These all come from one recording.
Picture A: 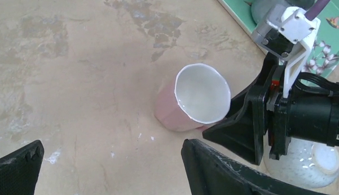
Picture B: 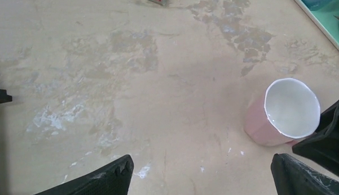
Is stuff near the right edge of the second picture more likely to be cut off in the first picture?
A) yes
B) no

B) no

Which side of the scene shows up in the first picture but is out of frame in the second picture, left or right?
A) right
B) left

A) right

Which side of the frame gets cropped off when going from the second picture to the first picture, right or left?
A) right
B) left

B) left

